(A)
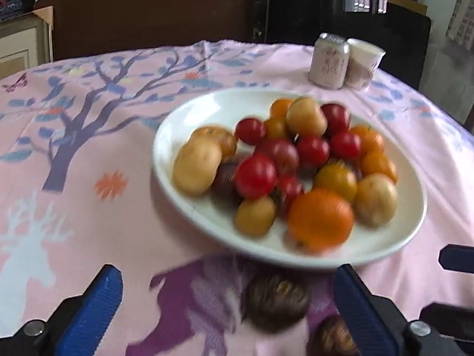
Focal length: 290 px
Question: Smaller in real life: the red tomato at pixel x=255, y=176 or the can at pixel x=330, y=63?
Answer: The red tomato.

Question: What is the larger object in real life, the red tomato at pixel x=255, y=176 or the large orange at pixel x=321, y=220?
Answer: The large orange.

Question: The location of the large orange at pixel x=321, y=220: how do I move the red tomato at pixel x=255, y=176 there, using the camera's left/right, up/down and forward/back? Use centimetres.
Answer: Right 4.2 centimeters; down 2.8 centimeters; back 1.3 centimeters.

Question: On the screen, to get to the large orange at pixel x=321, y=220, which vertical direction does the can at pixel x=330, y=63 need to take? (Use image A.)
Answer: Down.

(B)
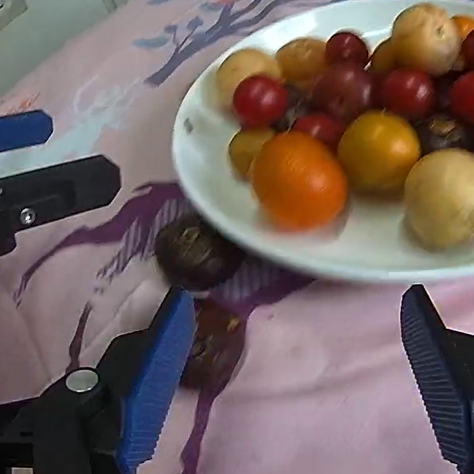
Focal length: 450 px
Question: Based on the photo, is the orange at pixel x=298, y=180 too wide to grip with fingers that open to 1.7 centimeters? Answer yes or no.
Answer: Yes.

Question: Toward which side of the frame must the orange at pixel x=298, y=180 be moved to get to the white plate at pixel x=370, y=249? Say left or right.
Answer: Right.

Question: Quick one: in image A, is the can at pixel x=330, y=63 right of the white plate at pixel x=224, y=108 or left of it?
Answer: Right.

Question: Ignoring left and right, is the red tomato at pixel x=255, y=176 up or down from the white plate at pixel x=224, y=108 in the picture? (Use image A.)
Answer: Down.

